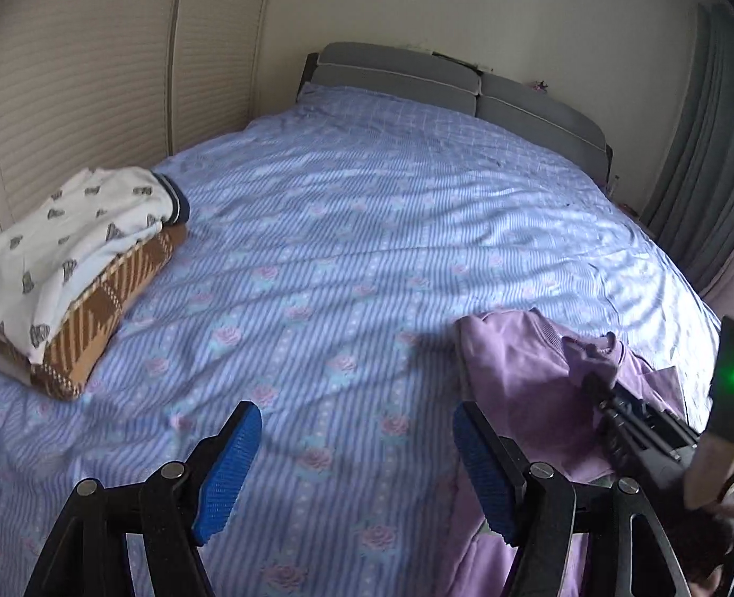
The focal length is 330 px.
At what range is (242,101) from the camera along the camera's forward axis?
1.698 metres

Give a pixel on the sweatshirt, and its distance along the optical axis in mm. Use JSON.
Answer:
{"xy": [515, 380], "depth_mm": 266}

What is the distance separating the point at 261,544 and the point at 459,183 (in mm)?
696

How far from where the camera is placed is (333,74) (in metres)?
1.443

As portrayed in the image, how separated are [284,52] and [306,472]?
2.255 m

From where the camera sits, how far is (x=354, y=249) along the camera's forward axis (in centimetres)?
38.4

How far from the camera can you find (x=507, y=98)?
144.5 cm

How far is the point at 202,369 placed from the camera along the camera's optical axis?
9.19 inches

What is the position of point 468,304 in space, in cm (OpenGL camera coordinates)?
(10.9, -0.5, -34.1)

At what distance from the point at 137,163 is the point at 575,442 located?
60.55 inches

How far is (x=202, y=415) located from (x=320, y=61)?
1.878 metres

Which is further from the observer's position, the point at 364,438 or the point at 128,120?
the point at 128,120

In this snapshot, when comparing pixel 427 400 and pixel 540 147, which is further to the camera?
pixel 540 147

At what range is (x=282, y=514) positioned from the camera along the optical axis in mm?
164

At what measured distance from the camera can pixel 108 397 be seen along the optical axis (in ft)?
0.640

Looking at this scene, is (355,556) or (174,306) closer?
(355,556)

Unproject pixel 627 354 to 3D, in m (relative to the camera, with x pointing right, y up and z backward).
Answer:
(0.341, -0.065, -0.319)

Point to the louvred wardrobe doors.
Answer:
[43, 120]

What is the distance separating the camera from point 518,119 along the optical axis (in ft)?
4.727
